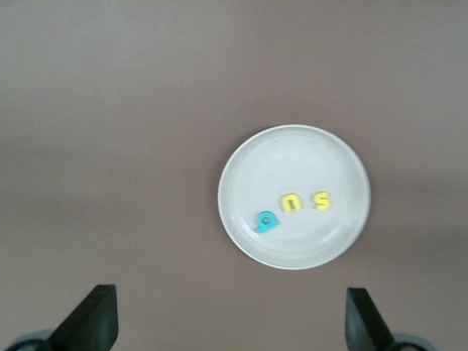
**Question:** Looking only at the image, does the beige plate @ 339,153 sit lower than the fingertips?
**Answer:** No.

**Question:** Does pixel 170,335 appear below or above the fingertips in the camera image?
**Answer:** Pixel 170,335 appears below the fingertips in the camera image.

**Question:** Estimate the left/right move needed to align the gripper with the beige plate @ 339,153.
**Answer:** From here, 0.118 m right.

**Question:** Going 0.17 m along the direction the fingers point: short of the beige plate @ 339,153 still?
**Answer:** yes

